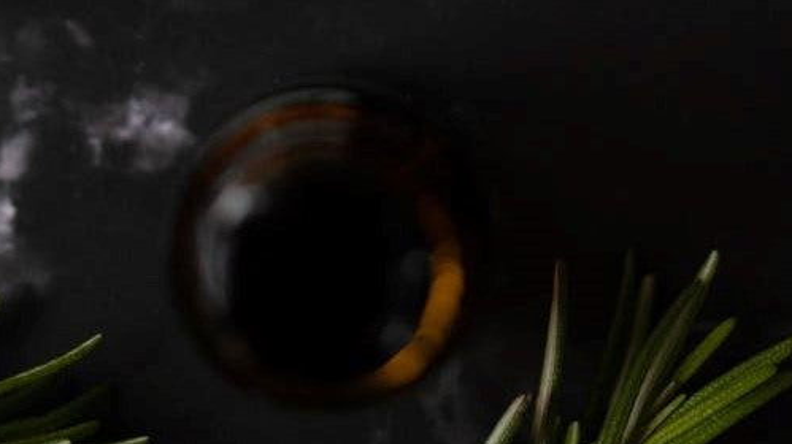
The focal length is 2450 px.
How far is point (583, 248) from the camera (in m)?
0.265
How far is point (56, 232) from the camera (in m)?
0.269
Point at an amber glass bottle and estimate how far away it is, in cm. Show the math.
Location: (326, 243)
Endpoints: (291, 395), (364, 91)
Size in pixels = sqrt((364 - 291)^2 + (395 - 91)^2) = 313 px
Physical size ≈ 3.1 cm
Depth = focal length * physical size / size in pixels = 2450 * 3.1 / 313 = 24.3 cm
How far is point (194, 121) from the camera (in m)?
0.267
